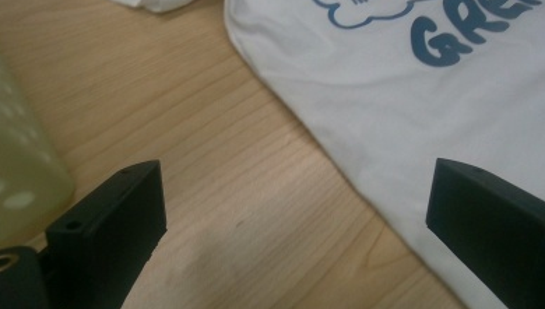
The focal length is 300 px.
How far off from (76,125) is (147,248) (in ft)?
0.361

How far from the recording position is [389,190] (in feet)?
0.482

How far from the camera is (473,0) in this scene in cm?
20.4

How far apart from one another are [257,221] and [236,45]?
0.109 meters

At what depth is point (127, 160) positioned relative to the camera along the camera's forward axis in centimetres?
14.9

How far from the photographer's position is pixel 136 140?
0.504 ft

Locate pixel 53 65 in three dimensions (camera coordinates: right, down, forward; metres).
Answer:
(-0.127, -0.052, 0.172)

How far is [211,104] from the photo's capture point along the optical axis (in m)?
0.166

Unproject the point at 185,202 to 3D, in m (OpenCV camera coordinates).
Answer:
(-0.041, 0.022, 0.141)

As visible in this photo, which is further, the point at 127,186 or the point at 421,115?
the point at 421,115

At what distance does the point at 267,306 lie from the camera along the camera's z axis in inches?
4.91

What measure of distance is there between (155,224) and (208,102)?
0.093m

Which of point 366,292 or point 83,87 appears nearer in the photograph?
point 366,292

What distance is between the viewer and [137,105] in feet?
0.534

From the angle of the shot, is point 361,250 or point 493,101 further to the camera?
point 493,101

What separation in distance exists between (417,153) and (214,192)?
10.4 cm

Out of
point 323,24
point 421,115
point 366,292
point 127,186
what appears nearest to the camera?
point 127,186

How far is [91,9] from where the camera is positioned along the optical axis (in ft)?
0.631

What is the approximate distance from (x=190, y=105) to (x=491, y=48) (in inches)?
7.27

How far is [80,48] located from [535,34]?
0.282 metres

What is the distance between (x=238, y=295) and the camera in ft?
0.413

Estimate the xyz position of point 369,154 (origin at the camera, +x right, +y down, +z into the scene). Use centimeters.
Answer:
(4.9, 0.0, 15.5)

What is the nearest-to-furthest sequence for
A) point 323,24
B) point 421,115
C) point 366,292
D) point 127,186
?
point 127,186
point 366,292
point 421,115
point 323,24
